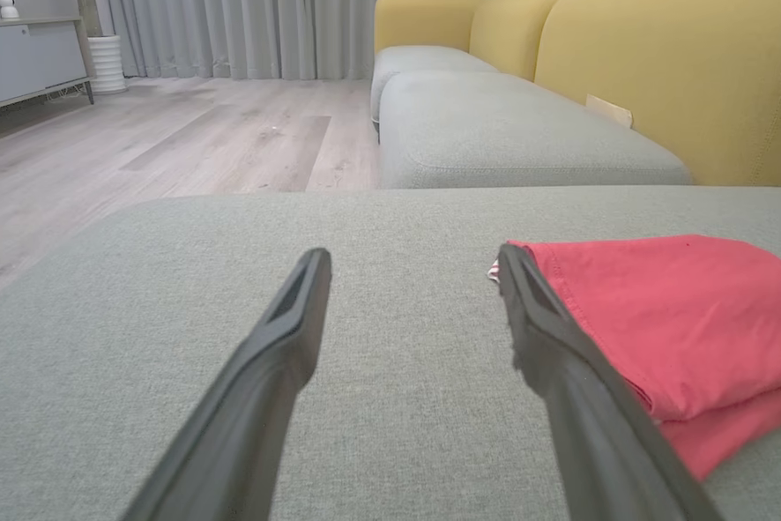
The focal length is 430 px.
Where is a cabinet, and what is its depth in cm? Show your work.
Location: (11, 57)
Edge pixels: (5, 25), (21, 95)
Apparent size = sqrt((21 - 5)^2 + (95 - 25)^2) = 72 px
Actual size: about 32.0 cm
Depth = focal length * actual size / apparent size = 430 * 32.0 / 72 = 191.1 cm
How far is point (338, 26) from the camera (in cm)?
356.1
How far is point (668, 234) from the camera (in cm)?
41.1
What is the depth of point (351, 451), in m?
0.22
